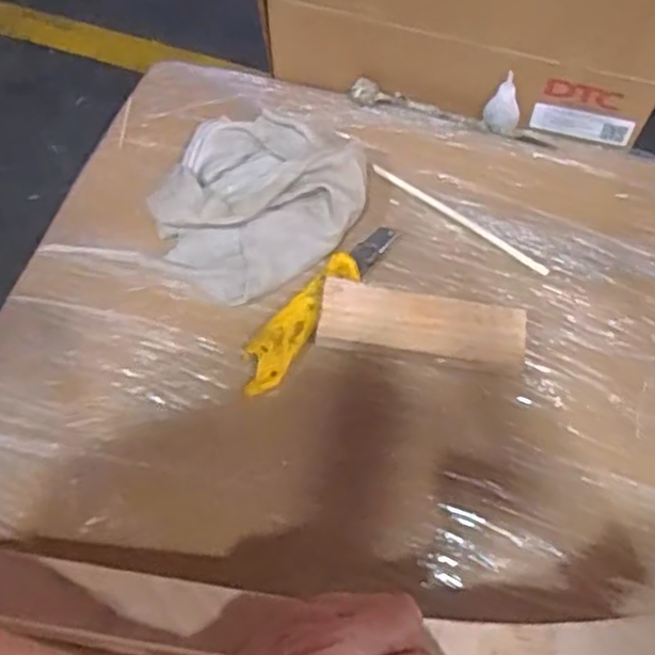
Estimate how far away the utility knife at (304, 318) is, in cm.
60.9
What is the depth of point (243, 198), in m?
0.619
